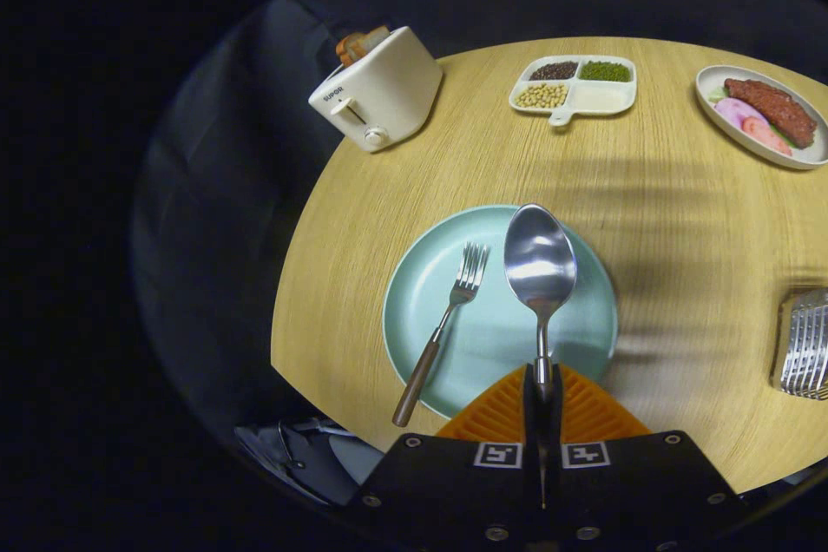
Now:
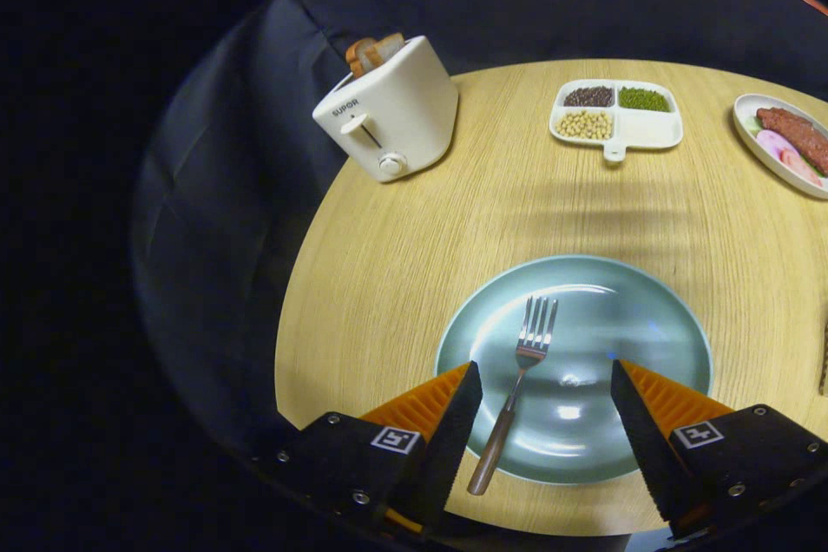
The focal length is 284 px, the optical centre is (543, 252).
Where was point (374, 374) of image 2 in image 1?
[347, 315]
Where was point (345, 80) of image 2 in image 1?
[337, 69]
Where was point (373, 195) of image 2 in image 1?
[363, 164]
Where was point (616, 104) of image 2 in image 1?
[576, 76]
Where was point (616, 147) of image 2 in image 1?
[562, 114]
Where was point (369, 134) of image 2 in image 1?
[355, 114]
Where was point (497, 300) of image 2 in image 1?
[440, 246]
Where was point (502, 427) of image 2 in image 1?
[427, 357]
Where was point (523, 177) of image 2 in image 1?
[483, 144]
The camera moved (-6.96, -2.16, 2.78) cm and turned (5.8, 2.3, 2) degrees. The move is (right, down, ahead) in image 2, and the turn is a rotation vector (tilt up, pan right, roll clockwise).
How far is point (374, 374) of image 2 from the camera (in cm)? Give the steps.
In image 1: (347, 315)
Lens distortion: too large to triangulate
Estimated depth ≈ 23.0 cm
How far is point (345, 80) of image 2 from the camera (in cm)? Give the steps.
In image 1: (337, 69)
Lens distortion: too large to triangulate
Estimated depth ≈ 24.0 cm
